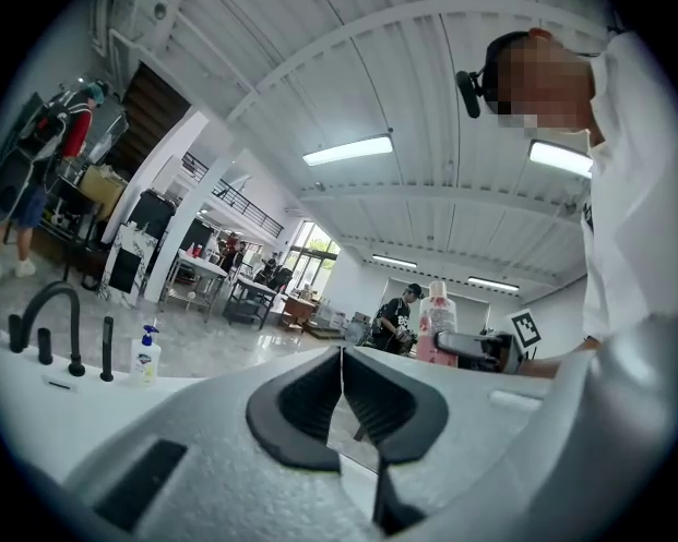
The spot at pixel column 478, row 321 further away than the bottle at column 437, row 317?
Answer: yes
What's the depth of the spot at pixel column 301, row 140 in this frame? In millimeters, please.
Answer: around 1971 millimeters
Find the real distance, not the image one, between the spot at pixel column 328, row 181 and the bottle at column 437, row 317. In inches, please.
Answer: around 118.3 inches
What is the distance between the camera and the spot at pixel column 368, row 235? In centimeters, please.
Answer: around 411.5 centimeters
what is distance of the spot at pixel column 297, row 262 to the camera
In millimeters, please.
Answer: around 5754 millimeters
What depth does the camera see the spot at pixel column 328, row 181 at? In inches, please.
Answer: around 106.5 inches
